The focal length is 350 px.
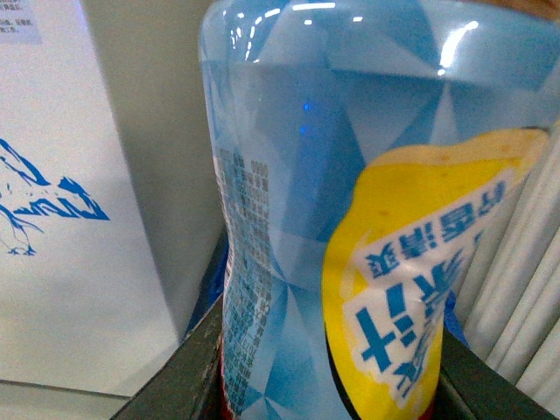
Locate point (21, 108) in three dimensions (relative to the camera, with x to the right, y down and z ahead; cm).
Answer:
(-20.3, -8.3, 27.1)

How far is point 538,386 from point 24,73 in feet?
1.936

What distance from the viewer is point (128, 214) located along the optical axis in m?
0.332

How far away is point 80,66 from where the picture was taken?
248mm

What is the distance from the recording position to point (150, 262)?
363 mm

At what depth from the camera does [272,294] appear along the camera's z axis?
0.061m

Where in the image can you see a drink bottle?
(297, 201)

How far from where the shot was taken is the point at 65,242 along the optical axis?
1.176ft

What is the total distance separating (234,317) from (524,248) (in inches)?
18.67

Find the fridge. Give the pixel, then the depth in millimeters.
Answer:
[52, 263], 379 millimeters

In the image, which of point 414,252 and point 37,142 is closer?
point 414,252

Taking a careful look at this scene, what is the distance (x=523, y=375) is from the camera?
41.9cm

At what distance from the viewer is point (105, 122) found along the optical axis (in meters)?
0.272

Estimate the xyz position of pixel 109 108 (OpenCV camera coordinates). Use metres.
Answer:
(-0.130, -0.081, 0.265)

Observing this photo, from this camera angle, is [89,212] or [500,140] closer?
[500,140]

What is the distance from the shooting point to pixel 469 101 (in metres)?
0.050

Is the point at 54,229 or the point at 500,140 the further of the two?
the point at 54,229

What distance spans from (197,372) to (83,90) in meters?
0.262

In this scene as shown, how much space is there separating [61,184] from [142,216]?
0.247 ft
